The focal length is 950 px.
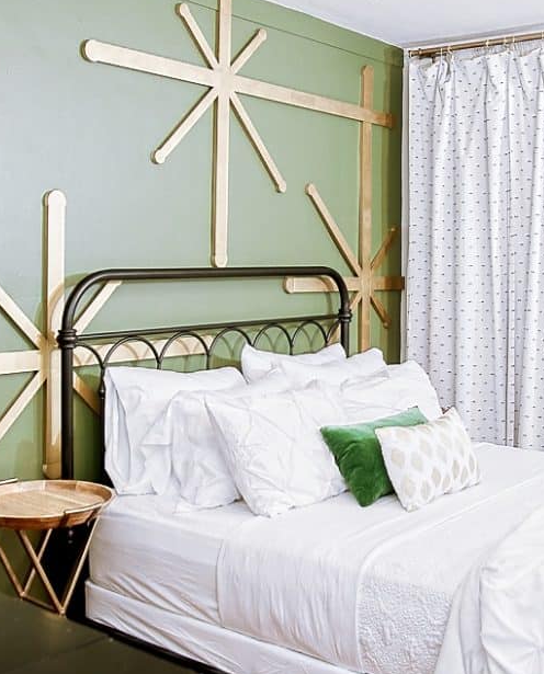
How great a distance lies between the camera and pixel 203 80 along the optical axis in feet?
12.9

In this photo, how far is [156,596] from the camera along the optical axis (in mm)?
3090

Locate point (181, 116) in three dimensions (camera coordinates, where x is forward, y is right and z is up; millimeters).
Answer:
(3870, -364, 890)

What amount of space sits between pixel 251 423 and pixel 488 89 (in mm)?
2414

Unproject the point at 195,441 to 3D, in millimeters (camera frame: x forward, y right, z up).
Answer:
(3303, -264, -362)

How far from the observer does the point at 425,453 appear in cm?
318

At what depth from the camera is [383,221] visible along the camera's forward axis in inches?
200

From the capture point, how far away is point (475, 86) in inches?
187

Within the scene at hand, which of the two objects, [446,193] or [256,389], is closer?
[256,389]

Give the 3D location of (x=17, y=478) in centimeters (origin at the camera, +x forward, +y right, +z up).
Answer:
(335, -89, -49)

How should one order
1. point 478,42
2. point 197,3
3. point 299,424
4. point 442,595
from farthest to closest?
point 478,42, point 197,3, point 299,424, point 442,595

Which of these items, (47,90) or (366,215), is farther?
(366,215)

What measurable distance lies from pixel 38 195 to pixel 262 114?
49.7 inches

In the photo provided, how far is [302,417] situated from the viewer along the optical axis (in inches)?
132

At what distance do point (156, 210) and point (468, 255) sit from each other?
1.75 meters

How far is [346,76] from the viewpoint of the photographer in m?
4.75

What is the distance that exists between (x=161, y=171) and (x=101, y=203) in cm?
33

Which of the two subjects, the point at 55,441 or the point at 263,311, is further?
the point at 263,311

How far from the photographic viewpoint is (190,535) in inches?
119

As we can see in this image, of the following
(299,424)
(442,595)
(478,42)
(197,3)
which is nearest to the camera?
(442,595)

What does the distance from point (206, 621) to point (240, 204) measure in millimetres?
1909

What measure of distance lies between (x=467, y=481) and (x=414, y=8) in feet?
7.39

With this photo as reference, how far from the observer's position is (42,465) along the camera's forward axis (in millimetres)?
3426
